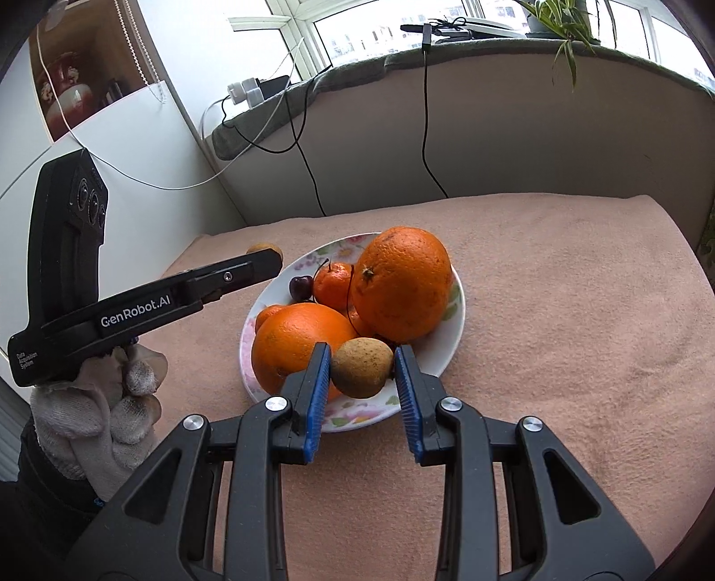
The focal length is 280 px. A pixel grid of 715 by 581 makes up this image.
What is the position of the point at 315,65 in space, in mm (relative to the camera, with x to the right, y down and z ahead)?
(-190, -941, 907)

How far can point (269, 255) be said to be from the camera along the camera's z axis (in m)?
0.162

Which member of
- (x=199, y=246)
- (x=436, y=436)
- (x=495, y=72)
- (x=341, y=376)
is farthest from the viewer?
(x=199, y=246)

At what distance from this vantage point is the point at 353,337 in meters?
0.164

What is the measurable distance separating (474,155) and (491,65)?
6.06 inches

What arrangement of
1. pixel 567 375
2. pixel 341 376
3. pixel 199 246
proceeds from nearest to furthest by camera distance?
pixel 341 376, pixel 567 375, pixel 199 246

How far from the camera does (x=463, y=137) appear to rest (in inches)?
14.14

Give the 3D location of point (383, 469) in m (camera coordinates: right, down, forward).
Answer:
(0.014, 0.110, 0.135)

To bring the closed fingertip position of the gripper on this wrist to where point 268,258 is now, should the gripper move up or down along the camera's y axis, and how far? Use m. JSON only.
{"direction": "up", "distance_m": 0.051}

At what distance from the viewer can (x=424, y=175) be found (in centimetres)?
42.6

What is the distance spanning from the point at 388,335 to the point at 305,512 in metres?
0.128

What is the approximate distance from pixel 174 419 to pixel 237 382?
94 millimetres

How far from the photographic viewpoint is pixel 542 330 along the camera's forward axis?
0.162 metres

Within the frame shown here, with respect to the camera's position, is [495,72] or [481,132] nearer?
[495,72]

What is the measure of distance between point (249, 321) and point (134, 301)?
14.9cm

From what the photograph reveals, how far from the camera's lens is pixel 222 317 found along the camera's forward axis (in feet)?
0.994

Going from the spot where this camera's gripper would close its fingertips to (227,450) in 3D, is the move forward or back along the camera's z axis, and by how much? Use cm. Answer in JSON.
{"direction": "back", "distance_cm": 6.7}

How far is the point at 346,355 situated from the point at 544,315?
0.153 metres

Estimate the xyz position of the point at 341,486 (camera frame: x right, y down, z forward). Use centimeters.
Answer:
(-1.1, 12.3, 13.3)

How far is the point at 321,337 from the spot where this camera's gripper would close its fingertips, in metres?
0.027

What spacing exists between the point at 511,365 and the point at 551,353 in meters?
0.031

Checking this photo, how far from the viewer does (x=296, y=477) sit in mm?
144

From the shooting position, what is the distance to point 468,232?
0.852ft

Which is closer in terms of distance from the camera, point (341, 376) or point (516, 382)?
point (341, 376)

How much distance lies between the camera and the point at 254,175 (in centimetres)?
54.2

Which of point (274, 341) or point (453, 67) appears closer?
point (274, 341)

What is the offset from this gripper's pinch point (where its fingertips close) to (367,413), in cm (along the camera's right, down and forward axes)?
(0.3, 3.6, 1.2)
